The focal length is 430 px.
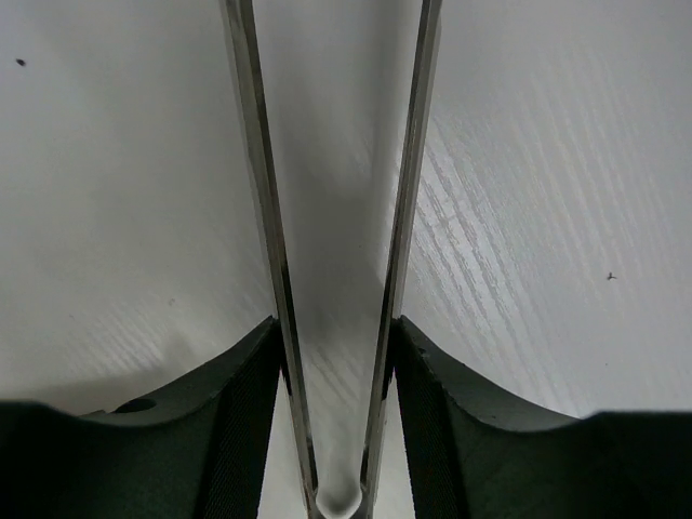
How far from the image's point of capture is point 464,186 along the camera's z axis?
141 mm

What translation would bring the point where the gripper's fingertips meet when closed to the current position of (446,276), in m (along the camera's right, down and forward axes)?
(0.039, -0.016, 0.001)

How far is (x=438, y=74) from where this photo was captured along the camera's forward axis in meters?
0.13

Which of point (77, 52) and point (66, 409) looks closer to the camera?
point (77, 52)

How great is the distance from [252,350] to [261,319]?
0.155 ft

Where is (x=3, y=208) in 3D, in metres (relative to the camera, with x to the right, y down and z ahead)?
(-0.111, -0.018, 0.136)

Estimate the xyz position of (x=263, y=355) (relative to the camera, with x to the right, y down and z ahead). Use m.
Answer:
(-0.021, 0.024, 0.109)

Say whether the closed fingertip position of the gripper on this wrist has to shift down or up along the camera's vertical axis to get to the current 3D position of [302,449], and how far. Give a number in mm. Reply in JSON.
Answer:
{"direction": "down", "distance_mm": 53}

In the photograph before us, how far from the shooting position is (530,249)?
0.15 metres

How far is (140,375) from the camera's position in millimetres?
155

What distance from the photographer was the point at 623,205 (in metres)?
0.15

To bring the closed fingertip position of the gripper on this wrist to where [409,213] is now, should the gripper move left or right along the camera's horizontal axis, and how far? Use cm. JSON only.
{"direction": "right", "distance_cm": 2.5}

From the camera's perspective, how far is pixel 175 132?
13.2cm

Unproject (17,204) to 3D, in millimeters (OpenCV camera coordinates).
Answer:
(-106, -19, 136)

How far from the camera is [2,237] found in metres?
0.14

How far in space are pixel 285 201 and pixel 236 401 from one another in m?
0.07

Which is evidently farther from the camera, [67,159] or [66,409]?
[66,409]

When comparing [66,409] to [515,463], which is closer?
[515,463]

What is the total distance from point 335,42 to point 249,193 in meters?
0.05

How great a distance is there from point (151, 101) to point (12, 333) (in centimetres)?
9.7

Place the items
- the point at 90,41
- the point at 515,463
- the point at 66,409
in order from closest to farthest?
1. the point at 515,463
2. the point at 90,41
3. the point at 66,409

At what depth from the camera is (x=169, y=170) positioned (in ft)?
0.44

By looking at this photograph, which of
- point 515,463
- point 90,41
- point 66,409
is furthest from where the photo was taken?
point 66,409

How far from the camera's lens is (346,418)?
6.48 inches

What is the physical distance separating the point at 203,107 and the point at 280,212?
0.04m

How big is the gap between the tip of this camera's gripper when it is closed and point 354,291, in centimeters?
1.2

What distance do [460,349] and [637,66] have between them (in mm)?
110
